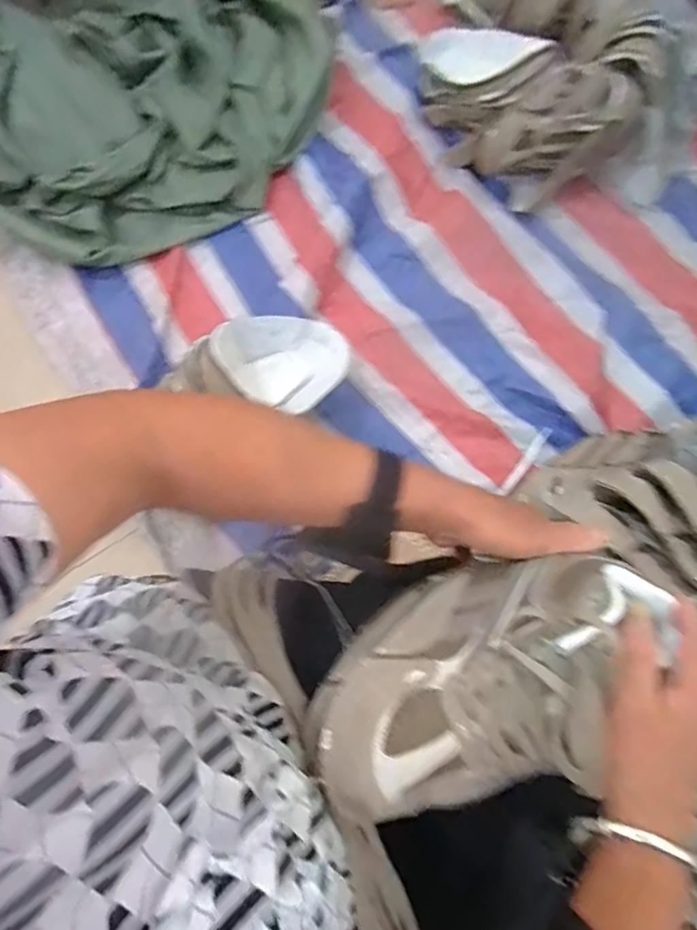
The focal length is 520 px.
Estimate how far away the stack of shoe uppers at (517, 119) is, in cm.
85.2
